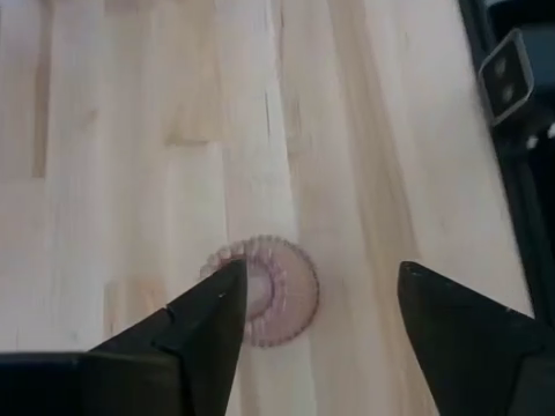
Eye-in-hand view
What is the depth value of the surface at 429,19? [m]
0.279 m
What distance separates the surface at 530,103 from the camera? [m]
0.213 m
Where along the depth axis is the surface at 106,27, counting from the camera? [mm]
300 mm
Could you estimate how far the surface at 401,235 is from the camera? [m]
0.244 m
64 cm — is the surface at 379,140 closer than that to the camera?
yes
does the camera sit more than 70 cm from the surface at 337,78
no
